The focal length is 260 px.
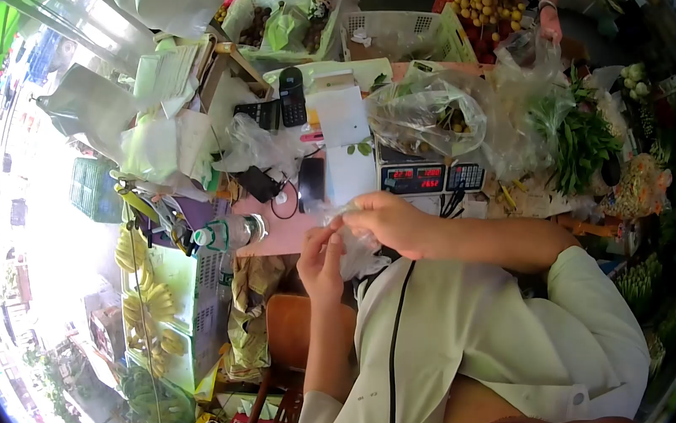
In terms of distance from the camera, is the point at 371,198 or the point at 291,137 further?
the point at 291,137

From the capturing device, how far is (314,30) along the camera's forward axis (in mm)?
869

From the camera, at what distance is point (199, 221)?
0.572 m

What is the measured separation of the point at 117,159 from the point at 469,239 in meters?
0.708

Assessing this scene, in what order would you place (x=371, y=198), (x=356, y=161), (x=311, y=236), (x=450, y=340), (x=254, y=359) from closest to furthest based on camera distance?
(x=450, y=340) → (x=371, y=198) → (x=311, y=236) → (x=356, y=161) → (x=254, y=359)

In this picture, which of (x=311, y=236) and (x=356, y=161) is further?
(x=356, y=161)

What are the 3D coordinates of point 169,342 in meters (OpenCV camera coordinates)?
(-0.913, 0.722, 1.053)

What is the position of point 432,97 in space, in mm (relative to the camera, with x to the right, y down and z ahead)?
(158, -190, 384)

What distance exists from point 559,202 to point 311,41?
3.886ft

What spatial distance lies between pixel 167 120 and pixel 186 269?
2.845ft

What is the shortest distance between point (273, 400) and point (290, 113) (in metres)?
1.356

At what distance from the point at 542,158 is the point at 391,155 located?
51.2cm

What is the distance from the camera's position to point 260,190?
0.704 m

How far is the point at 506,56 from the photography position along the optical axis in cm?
54.0

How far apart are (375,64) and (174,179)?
2.384 feet

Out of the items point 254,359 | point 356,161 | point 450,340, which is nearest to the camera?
point 450,340

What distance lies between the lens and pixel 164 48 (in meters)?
0.406

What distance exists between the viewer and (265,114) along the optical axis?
2.257ft

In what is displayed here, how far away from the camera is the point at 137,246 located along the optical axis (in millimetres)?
1061

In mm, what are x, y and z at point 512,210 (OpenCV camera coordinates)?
(586, 5, 725)

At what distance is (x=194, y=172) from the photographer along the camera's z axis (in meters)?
0.605

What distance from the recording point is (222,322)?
4.780 ft

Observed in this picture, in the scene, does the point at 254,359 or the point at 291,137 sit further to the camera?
the point at 254,359
